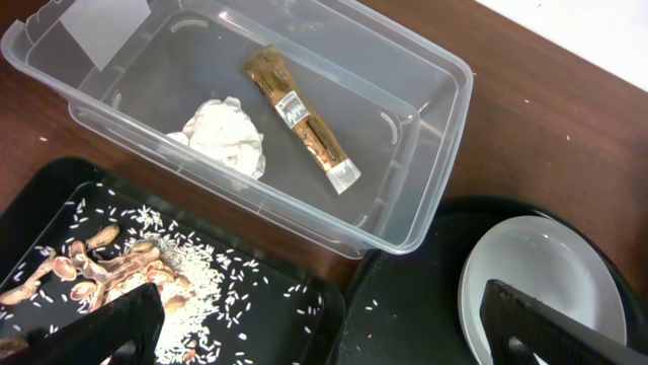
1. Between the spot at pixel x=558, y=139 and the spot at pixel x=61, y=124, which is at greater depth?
The spot at pixel x=558, y=139
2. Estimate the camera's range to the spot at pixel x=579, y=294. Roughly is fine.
14 inches
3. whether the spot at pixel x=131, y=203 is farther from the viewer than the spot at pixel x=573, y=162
No
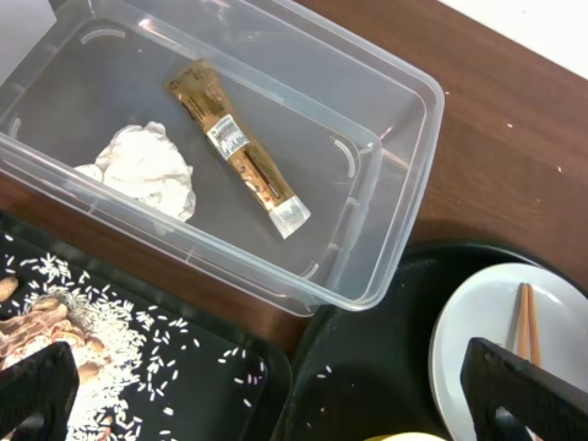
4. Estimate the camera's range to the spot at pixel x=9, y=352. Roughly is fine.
10 inches
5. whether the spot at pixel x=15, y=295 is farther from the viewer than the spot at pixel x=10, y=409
Yes
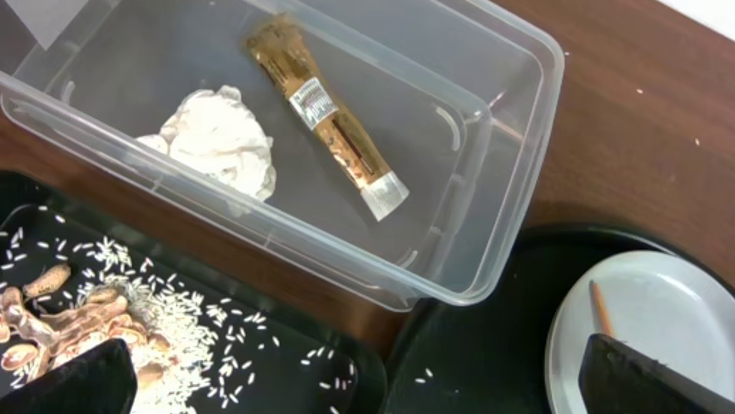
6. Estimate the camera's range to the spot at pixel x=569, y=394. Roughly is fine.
13 inches
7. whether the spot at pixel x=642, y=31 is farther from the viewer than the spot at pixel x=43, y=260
Yes
